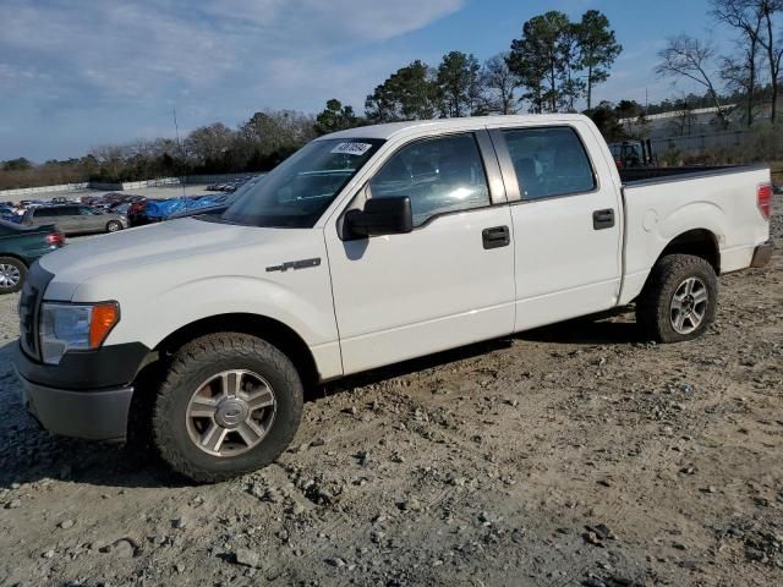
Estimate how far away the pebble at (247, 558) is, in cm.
295.3
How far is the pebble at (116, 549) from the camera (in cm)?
313.5
